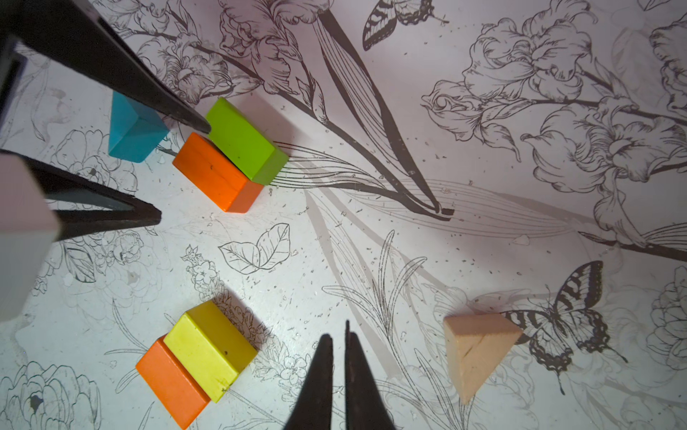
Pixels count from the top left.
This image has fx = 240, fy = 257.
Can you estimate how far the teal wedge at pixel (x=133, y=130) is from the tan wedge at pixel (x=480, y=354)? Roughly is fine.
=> 30 centimetres
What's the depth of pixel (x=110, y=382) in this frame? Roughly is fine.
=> 22 centimetres
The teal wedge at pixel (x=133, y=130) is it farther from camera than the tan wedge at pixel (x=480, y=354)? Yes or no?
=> yes
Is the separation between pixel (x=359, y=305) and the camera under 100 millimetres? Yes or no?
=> no
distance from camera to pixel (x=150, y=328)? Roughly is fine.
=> 22 centimetres
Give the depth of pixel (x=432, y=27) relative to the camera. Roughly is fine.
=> 19 centimetres
